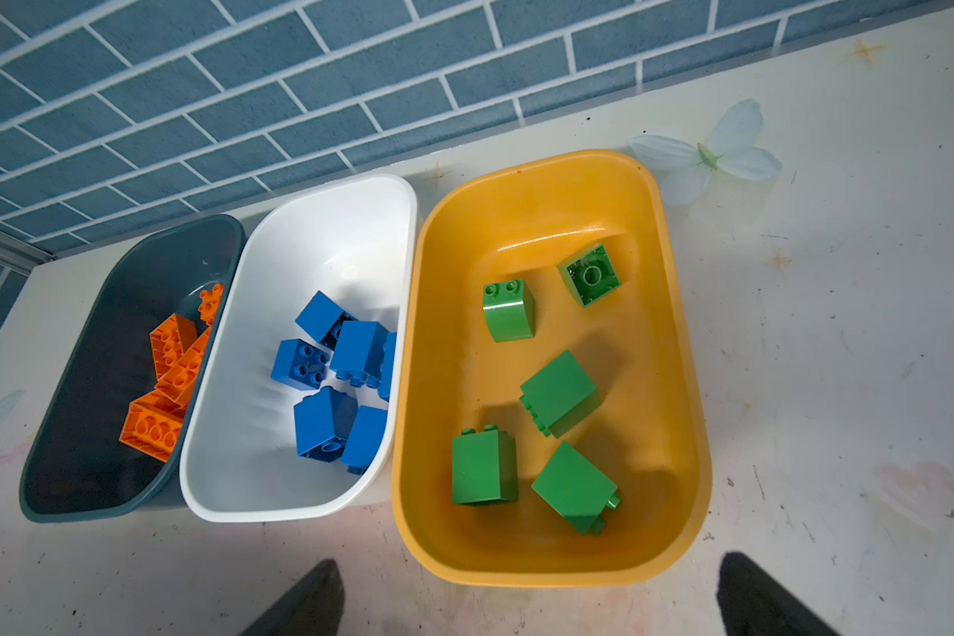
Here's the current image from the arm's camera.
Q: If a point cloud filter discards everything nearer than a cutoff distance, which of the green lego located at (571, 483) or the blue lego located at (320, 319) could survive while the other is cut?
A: The blue lego.
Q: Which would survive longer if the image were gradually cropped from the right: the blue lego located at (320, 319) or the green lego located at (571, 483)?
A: The blue lego.
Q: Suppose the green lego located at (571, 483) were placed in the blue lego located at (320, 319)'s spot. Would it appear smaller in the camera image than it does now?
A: Yes.
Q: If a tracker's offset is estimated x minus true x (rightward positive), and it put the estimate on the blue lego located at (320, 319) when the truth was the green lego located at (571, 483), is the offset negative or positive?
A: Negative.
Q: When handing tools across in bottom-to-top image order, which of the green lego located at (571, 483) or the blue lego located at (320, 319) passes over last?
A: The blue lego.
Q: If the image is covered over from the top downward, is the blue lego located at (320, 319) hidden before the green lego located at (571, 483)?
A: Yes.
